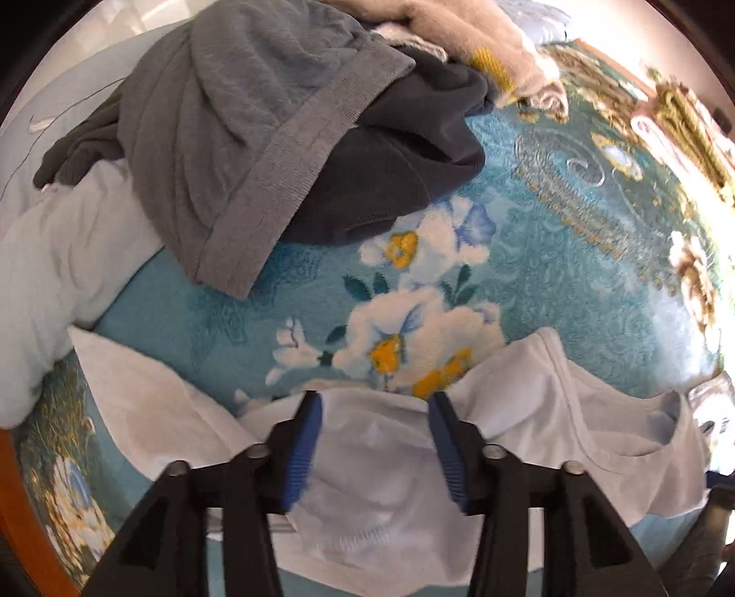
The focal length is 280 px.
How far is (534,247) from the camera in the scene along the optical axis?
179 mm

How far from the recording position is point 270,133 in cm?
12.2

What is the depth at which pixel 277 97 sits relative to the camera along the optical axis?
0.384 ft

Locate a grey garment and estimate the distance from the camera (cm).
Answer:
[229, 137], 12.1 cm

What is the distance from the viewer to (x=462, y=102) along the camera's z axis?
0.150 metres

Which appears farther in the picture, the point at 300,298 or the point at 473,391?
the point at 300,298

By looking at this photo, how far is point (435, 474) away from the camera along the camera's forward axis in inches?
5.74

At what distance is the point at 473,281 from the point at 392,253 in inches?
2.28

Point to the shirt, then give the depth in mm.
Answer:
(381, 459), 151 mm

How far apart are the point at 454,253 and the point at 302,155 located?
0.116 meters

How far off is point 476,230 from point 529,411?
12.8 centimetres

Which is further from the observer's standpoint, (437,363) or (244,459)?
(437,363)

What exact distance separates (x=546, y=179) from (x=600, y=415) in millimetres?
200

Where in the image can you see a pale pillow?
(64, 266)

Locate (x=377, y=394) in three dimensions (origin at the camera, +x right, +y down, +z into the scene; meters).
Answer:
(0.004, 0.043, 0.161)

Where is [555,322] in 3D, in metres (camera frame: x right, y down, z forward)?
(0.127, 0.000, 0.165)

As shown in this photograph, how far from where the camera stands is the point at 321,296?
0.188 meters

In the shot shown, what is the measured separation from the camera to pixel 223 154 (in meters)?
0.124

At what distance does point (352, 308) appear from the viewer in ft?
0.604

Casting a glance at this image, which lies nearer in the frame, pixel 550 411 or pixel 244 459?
pixel 244 459
